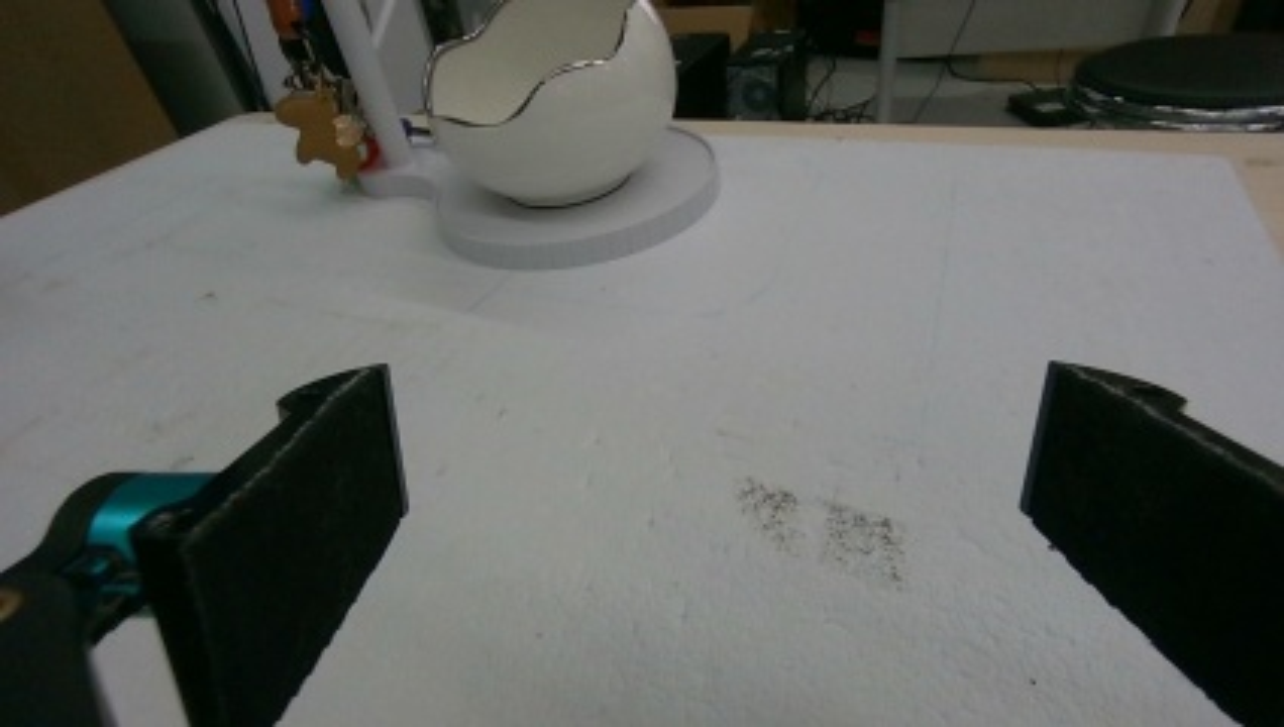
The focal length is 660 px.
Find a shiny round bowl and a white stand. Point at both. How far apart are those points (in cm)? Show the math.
Shiny round bowl: at (549, 92), depth ≈ 29.3 cm
White stand: at (510, 234), depth ≈ 34.1 cm
Difference across the image ≈ 6.1 cm
Depth difference = 34.1 - 29.3 = 4.8 cm
Straight-line distance = sqrt(difference across the image^2 + depth difference^2) = sqrt(6.1^2 + 4.8^2) = 7.8 cm
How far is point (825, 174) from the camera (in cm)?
37.6
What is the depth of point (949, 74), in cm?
217.5
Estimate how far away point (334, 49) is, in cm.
40.6
